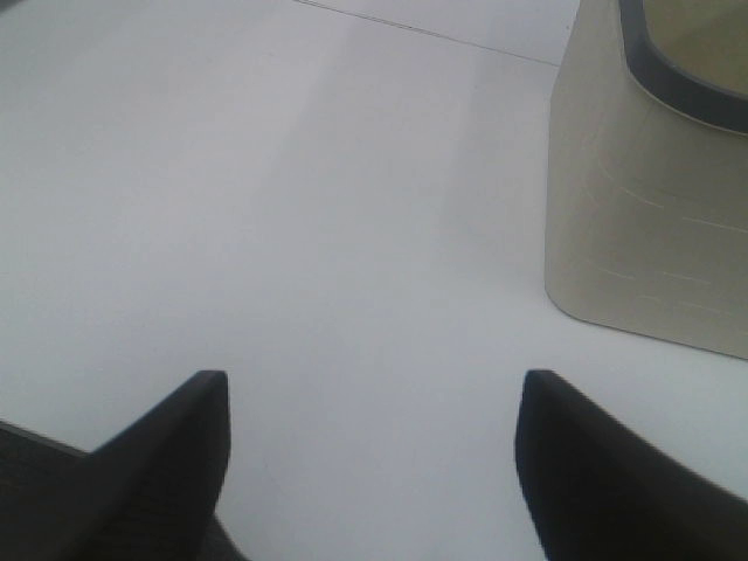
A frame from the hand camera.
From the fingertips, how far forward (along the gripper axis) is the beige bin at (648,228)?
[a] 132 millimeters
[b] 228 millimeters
b
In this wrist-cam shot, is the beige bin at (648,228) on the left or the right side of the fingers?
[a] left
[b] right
b
